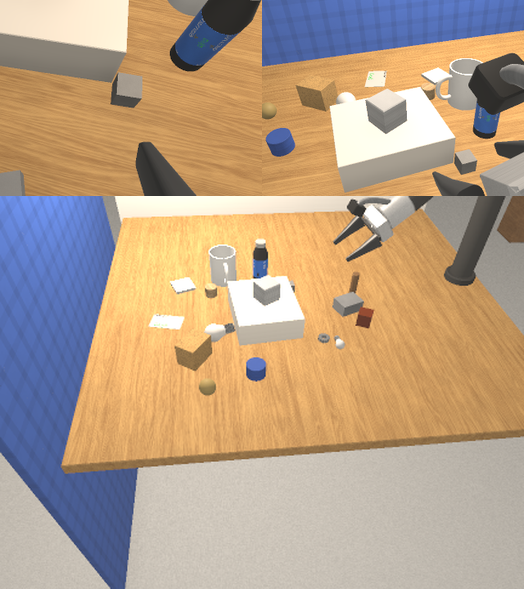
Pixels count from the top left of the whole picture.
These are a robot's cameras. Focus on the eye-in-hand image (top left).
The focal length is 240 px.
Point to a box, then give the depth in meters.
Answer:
(36,26), 0.221 meters

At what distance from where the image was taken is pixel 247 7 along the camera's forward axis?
25.2 cm

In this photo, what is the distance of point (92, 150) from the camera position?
254 mm

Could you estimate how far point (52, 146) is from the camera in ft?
0.792

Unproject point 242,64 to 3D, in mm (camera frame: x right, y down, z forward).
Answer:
(137, -43, 367)

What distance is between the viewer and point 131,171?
259mm

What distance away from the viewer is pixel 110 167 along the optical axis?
25.3 cm

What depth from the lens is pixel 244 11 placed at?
0.254 m

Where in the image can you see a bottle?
(223, 17)

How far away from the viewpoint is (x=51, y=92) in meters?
0.266

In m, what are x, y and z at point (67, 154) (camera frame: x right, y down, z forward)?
(-0.068, 0.060, 0.244)

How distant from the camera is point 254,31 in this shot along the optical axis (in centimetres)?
40.0
